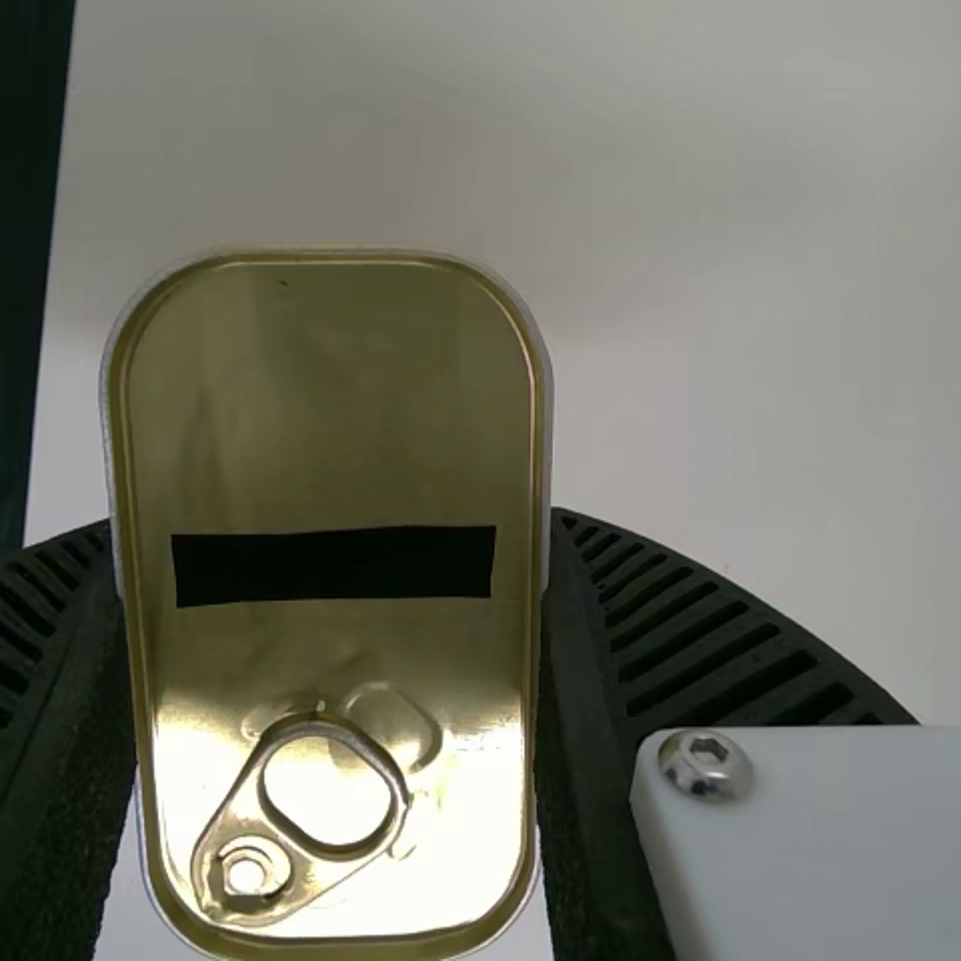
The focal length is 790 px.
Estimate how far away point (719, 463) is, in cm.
21.8
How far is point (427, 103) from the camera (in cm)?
20.0
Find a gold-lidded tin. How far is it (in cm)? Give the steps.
Pixel: (327, 415)
Opposite edges: (127, 604), (539, 604)
Size in the image = 539 - 127 = 412 px
True size ≈ 5.2 cm
Depth = focal length * true size / size in the image = 790 * 5.2 / 412 = 10.0 cm
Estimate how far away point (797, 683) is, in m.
0.079
